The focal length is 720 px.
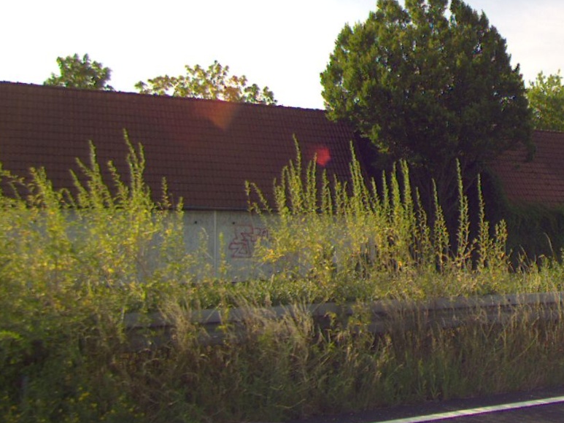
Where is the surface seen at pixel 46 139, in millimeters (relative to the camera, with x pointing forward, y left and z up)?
(25213, 7367, 2227)

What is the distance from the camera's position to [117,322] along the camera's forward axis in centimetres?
584

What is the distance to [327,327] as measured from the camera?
6.56 metres

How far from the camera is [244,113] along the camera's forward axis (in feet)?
92.8

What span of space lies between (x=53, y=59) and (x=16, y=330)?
107ft

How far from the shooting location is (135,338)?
6150 mm

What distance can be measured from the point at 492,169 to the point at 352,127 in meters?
6.35

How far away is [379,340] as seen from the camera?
6.60 meters

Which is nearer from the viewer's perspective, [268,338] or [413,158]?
[268,338]

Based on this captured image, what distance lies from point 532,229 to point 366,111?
9849mm

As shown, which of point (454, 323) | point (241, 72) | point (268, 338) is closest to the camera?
point (268, 338)

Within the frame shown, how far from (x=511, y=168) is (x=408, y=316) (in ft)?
83.4

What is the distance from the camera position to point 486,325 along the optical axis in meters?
7.09

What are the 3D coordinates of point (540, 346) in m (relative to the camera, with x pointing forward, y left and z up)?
(6.86, -2.57, -1.30)

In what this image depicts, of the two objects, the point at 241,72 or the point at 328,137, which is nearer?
the point at 328,137

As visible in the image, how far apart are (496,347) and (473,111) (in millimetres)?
18883

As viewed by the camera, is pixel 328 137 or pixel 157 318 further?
pixel 328 137

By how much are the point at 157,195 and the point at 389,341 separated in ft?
62.1

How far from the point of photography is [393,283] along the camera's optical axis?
6.80m

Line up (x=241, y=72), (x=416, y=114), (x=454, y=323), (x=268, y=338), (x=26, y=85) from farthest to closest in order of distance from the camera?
(x=241, y=72), (x=26, y=85), (x=416, y=114), (x=454, y=323), (x=268, y=338)

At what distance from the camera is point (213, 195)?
83.4 ft

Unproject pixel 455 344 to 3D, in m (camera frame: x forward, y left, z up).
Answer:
(6.57, -1.62, -1.21)

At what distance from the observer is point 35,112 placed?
25.8 meters
